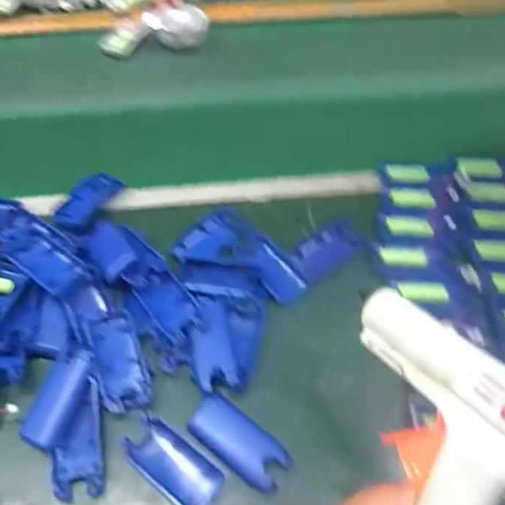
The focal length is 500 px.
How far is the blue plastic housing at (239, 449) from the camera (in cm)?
45.2
